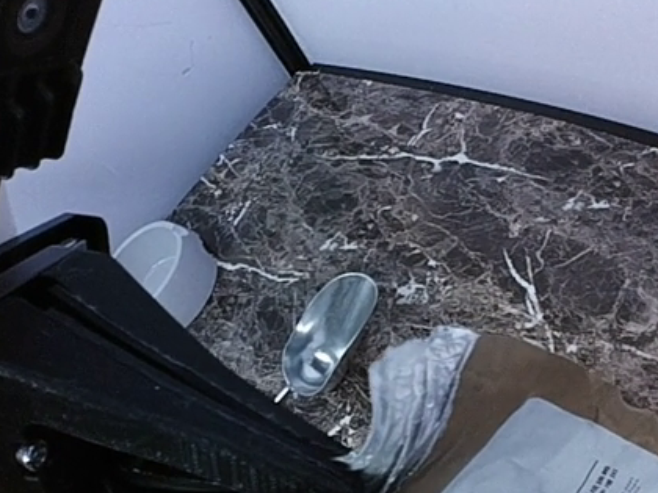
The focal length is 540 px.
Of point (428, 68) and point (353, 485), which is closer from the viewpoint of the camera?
point (353, 485)

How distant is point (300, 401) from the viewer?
1.546ft

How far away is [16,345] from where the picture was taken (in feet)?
0.28

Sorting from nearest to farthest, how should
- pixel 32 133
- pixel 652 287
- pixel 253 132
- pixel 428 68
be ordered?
pixel 32 133, pixel 652 287, pixel 428 68, pixel 253 132

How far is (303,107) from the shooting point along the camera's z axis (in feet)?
2.44

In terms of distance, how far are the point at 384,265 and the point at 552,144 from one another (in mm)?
211

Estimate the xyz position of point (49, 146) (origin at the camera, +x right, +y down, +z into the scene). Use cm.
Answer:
(-5.5, -2.0, 9.5)

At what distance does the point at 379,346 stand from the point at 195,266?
0.811ft

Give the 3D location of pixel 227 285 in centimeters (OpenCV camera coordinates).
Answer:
(-11.4, 4.4, 60.0)

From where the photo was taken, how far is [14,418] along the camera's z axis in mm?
82

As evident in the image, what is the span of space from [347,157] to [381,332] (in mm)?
244

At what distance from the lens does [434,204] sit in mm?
531

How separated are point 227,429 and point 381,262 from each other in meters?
0.44

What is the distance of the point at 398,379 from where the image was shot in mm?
99

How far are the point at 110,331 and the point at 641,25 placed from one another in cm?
48.3

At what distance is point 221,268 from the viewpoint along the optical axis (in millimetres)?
623

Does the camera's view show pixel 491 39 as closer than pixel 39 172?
Yes

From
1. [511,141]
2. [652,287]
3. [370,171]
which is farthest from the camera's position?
[370,171]

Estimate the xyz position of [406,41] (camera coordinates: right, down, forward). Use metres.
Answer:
(0.096, -0.259, 0.641)

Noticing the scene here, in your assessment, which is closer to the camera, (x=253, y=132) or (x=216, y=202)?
(x=216, y=202)

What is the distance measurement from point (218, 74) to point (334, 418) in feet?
1.80

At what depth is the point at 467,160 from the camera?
546mm

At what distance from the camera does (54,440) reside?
0.298 feet
